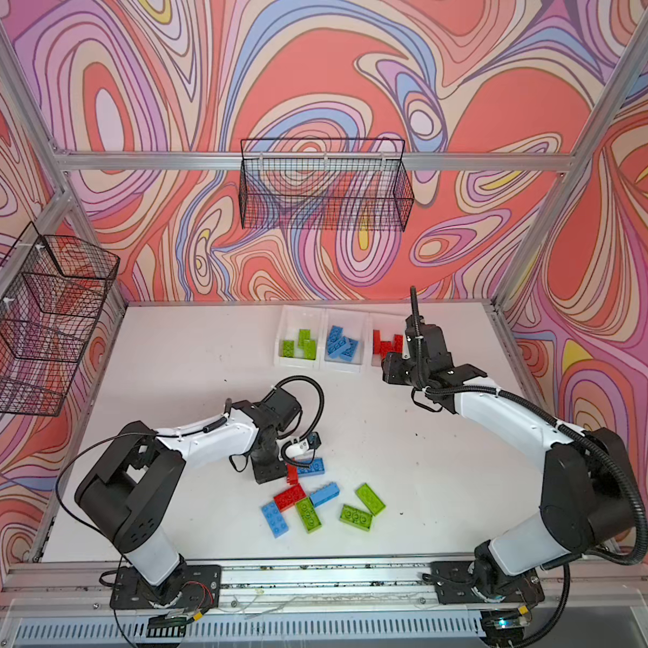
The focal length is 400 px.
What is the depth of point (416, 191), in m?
1.02
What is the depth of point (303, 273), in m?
1.21
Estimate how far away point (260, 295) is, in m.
1.27
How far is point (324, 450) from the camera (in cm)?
92.9
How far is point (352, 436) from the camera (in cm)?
95.7
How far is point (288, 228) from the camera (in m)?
1.10
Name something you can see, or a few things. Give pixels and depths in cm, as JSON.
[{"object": "green lego", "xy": [306, 343], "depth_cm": 111.8}, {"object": "green lego", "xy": [309, 347], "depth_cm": 111.2}]
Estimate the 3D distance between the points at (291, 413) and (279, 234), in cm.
56.0
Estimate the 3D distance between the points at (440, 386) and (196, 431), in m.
0.40
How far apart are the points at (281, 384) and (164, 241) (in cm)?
60.9
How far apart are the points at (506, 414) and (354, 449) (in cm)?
44.1
